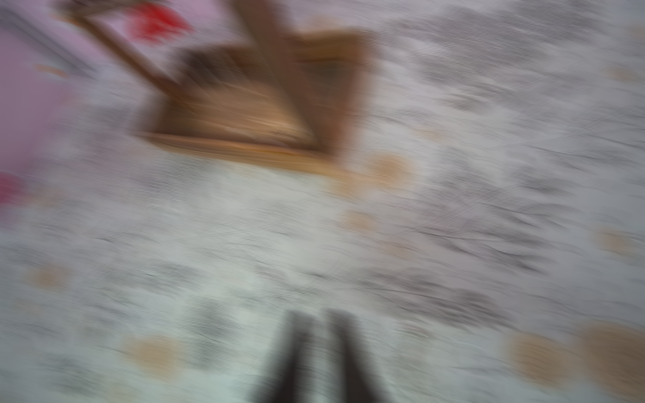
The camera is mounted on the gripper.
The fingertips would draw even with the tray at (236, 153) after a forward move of seven inches.
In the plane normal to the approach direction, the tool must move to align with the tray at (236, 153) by four inches to the left and one inch up.
